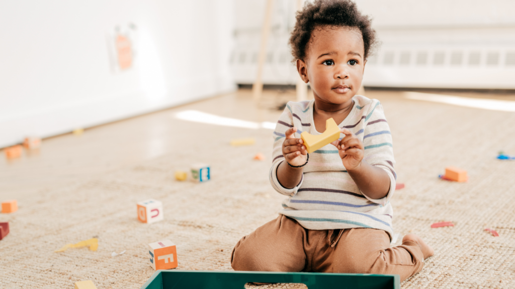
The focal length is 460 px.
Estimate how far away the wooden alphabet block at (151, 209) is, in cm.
107.5
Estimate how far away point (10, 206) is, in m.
1.183
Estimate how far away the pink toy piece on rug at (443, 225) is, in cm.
97.8
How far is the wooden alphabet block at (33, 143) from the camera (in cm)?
191.8
